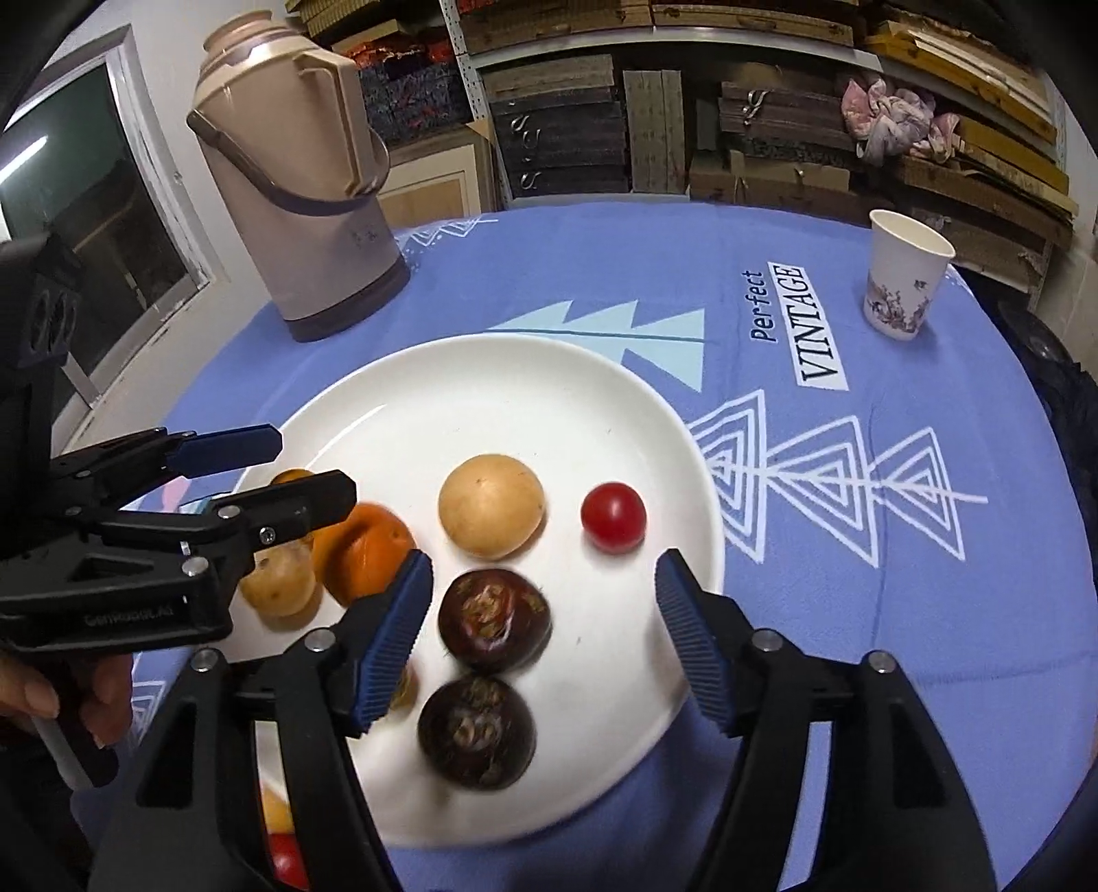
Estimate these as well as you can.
Suppose a sound pulse were emitted from the camera. Which would it hit sooner, the tall beige thermos jug at pixel (299, 165) or the orange at pixel (360, 552)?
the orange
To set a sponge in the opposite half of the image from the orange at pixel (360, 552), should the robot put it in the left or right half?
right
If something struck the orange at pixel (360, 552) on its right as seen in the photo, would the orange at pixel (360, 552) move toward the middle or the edge of the frame?
the edge
If this photo were turned upside down, which would then appear lower in it: the tall beige thermos jug at pixel (299, 165) or the orange at pixel (360, 552)?
the tall beige thermos jug
Would the orange at pixel (360, 552) need a longer hook than the tall beige thermos jug at pixel (299, 165) to pull it in to the camera?
no
If you spun the picture half a turn, which of the orange at pixel (360, 552) or the tall beige thermos jug at pixel (299, 165) would sit higher in the frame?
the orange
